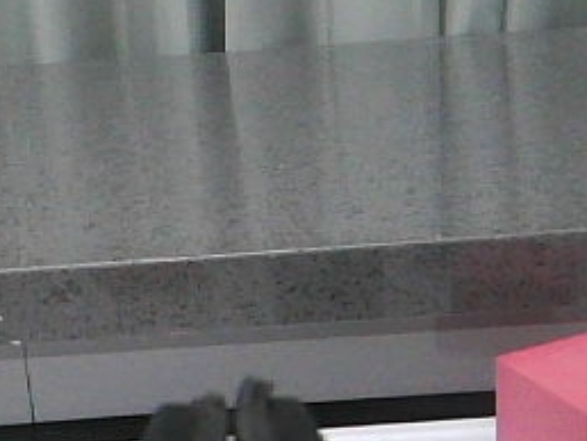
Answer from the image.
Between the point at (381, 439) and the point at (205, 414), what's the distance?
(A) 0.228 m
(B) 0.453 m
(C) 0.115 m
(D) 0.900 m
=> (B)
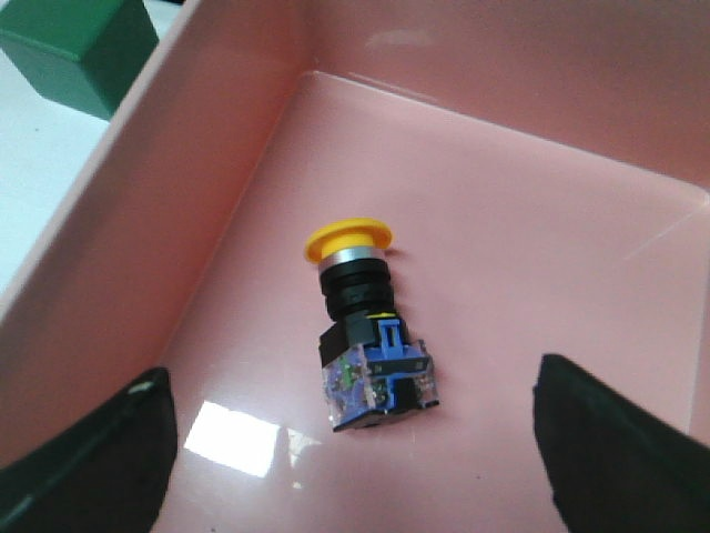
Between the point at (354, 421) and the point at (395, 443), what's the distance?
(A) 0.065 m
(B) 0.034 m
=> (B)
